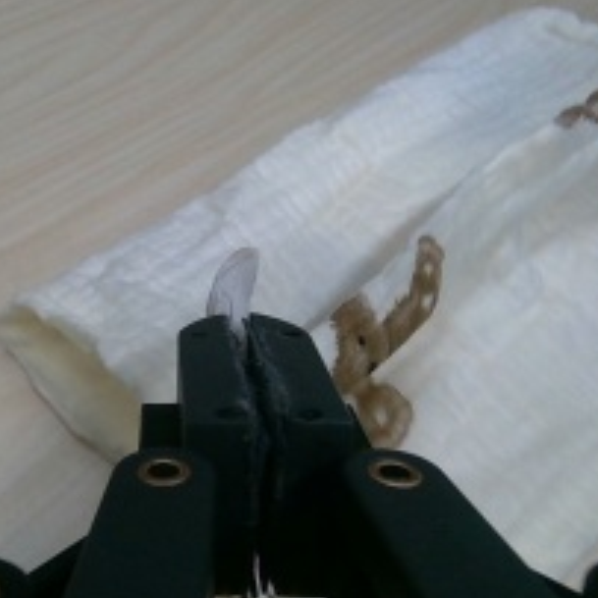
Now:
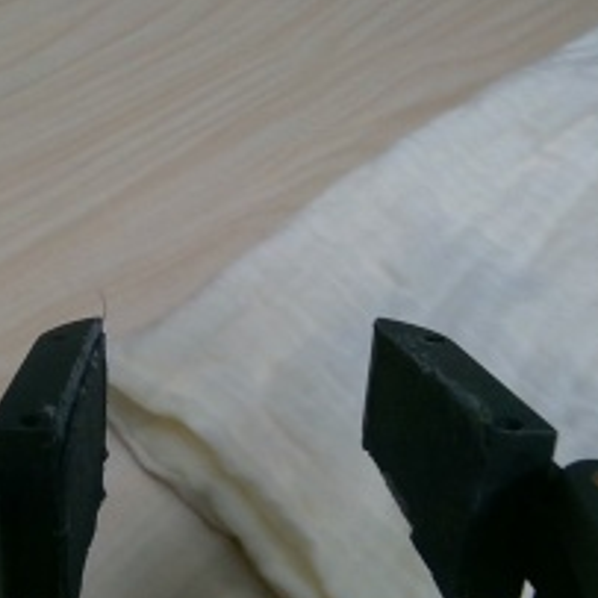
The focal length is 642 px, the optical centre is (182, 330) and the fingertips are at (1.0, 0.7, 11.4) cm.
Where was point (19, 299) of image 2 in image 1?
out of view
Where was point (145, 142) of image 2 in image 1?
[89, 173]
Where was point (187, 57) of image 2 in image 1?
[127, 101]
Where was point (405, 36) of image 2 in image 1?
[313, 85]
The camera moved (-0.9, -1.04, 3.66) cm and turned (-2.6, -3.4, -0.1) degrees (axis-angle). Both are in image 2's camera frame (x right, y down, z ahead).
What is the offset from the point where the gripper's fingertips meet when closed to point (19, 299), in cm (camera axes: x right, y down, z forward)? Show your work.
In image 1: out of view, so can't triangulate
Depth by eye ≈ 17.1 cm
Right of the camera = (x − centre x) × depth / focal length = (19 − 182) × 17.1 / 642 = -4.3 cm
Down from the camera = (y − centre y) × depth / focal length = (299 − 330) × 17.1 / 642 = -0.8 cm
From the fingertips = (right, down, depth) − fingertips = (-4.3, -0.8, 17.1) − (1.0, 0.7, 11.4) = (-5.3, -1.5, 5.7) cm
If I closed now, would that point be between the fingertips? no
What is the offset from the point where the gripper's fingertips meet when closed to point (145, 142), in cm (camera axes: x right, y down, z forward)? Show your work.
In image 1: (89, 173)
Lens distortion: small
Corrected for the turn = (89, 173) rotated by (2.6, 3.4, 0.1) degrees = (127, 143)
Shift in x = 127 − 145 = -18 px
Pixels from centre = 127 − 182 = -55 px
Depth = (focal length × move right − pixels from centre × move ahead) / shift = (642 × (-0.9) − (-55) × 3.66) / (-18) = (-577.8 − (-201.3)) / (-18) = -376.5 / (-18) = 20.9 cm
Right of the camera = (x − centre x) × depth / focal length = (145 − 182) × 20.9 / 642 = -1.2 cm
Down from the camera = (y − centre y) × depth / focal length = (142 − 330) × 20.9 / 642 = -6.1 cm
From the fingertips = (right, down, depth) − fingertips = (-1.2, -6.1, 20.9) − (1.0, 0.7, 11.4) = (-2.2, -6.8, 9.5) cm
If I closed now, would that point be between the fingertips? no
